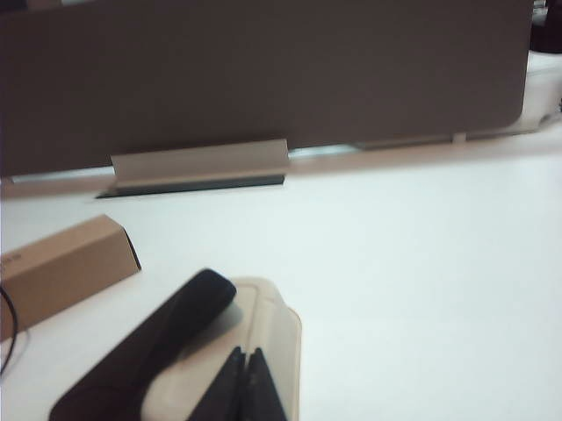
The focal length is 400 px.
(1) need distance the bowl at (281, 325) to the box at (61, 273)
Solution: Best guess: 26.5 cm.
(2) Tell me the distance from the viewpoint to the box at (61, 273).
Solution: Somewhere near 43.9 cm.
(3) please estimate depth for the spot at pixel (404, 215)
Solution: Looks like 53.9 cm.
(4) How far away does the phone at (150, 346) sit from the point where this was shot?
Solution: Close to 29.2 cm.
